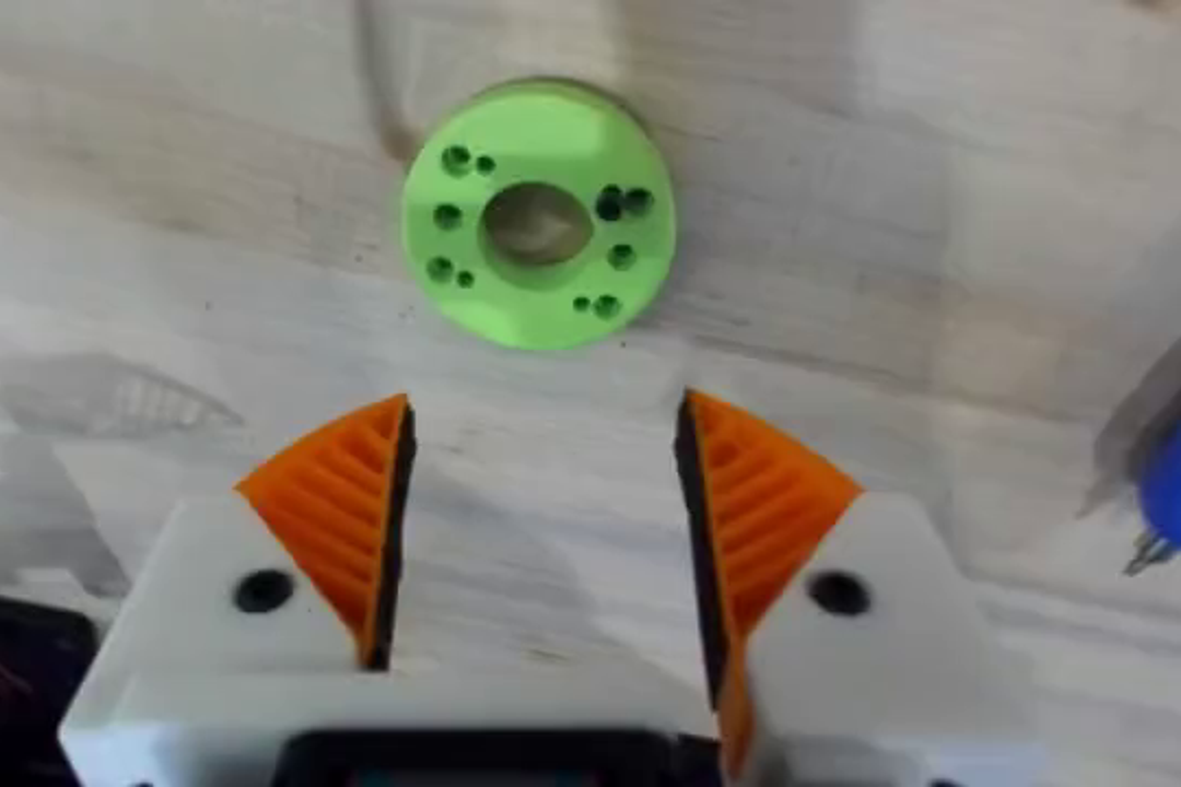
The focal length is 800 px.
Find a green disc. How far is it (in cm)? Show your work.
Location: (536, 186)
Opposite edges: (403, 215), (674, 215)
Apparent span = 674 - 403 = 271 px
Physical span ≈ 8.6 cm
Depth = focal length * physical span / apparent span = 800 * 8.6 / 271 = 25.4 cm
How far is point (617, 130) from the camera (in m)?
0.236
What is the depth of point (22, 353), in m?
0.330
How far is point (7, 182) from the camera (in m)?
0.287
